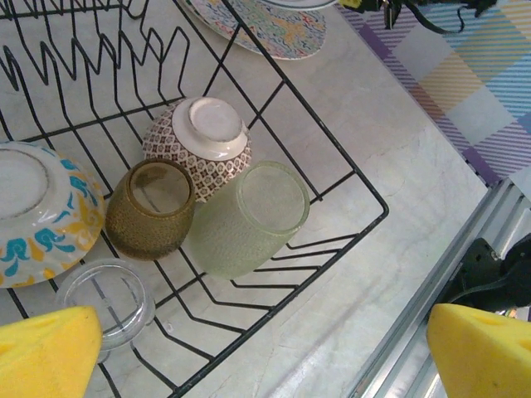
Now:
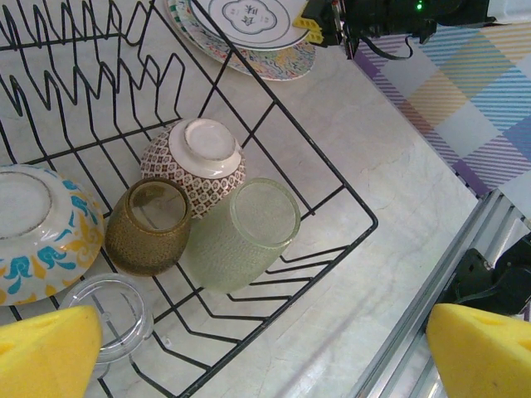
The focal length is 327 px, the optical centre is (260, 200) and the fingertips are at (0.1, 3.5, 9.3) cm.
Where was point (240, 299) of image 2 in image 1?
[243, 286]
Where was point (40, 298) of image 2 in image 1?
[38, 281]
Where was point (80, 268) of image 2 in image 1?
[80, 251]
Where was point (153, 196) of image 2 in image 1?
[156, 177]
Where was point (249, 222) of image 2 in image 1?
[256, 207]
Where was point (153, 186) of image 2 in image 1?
[155, 167]
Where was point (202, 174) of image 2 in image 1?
[206, 156]
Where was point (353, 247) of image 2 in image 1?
[362, 235]
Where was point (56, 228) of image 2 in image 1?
[54, 209]
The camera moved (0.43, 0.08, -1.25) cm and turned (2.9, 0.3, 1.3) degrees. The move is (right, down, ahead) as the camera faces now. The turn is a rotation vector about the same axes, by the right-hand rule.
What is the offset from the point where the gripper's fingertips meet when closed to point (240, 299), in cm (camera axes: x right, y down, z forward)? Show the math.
Match in image 1: (243, 286)
Lens distortion: small
Without the rotation = (243, 286) rotated by (-2.9, -0.3, -1.3) degrees = (243, 304)
Disparity in y = 304 - 299 = 5 px, too small to triangulate
Estimated depth ≈ 34.0 cm
Right of the camera ≈ -2.2 cm
Down from the camera ≈ 10.4 cm
From the fingertips = (right, down, depth) - fingertips = (-2.2, 10.4, 34.0) - (0.1, 3.5, 9.3) = (-2.3, 6.9, 24.7) cm
Would the fingertips close on that exact spot? no
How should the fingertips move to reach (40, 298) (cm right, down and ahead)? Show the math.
Match in image 1: (38, 281)
Lens distortion: small
Without the rotation = (38, 281) rotated by (-2.9, -0.3, -1.3) degrees = (34, 304)
Disparity in x = 34 - 40 = -6 px, too small to triangulate
Estimated depth ≈ 25.6 cm
Right of the camera ≈ -17.5 cm
Down from the camera ≈ 7.8 cm
From the fingertips = (right, down, depth) - fingertips = (-17.5, 7.8, 25.6) - (0.1, 3.5, 9.3) = (-17.6, 4.3, 16.3) cm
Would the fingertips close on that exact spot? no
